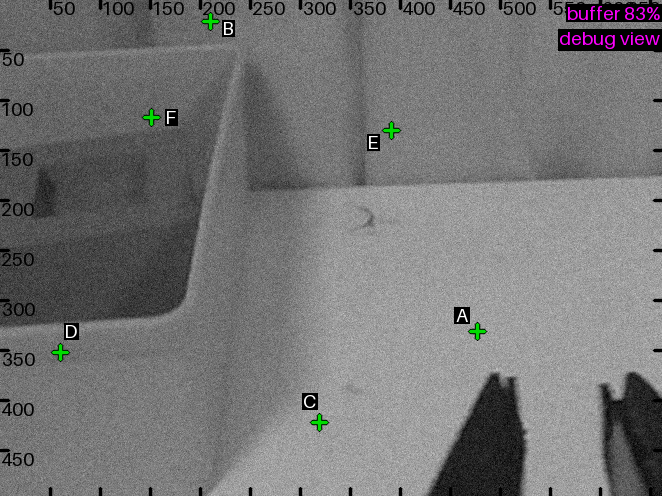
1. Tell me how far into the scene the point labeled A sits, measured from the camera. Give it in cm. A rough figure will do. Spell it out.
Fifty-one centimetres
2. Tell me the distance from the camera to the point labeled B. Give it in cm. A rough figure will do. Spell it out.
Fifty-six centimetres
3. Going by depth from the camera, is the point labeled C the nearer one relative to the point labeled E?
Yes
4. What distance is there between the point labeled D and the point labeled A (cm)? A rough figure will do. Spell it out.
Twenty-one centimetres
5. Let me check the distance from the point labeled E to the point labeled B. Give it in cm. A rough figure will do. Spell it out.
Twelve centimetres
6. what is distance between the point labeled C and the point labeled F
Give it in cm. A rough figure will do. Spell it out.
Twenty-one centimetres
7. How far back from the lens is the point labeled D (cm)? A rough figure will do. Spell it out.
Thirty-eight centimetres
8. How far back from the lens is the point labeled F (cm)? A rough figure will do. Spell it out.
Fifty-eight centimetres
